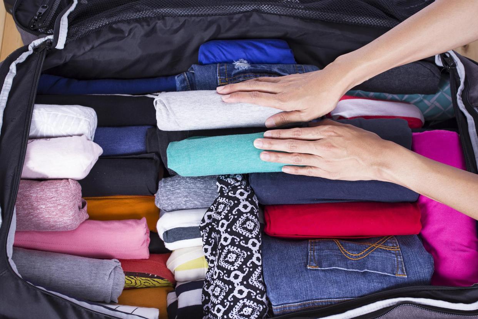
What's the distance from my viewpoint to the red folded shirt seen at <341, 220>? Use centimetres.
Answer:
The depth is 62.4 centimetres.
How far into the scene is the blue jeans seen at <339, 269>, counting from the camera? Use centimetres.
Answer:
Maybe 60.7 centimetres.
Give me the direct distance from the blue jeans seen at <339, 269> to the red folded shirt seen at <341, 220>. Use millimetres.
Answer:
Roughly 67 millimetres.
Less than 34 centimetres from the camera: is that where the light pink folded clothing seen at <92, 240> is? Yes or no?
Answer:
no
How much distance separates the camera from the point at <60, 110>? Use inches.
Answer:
Somewhere near 24.7 inches.
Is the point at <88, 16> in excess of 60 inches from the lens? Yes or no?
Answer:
no
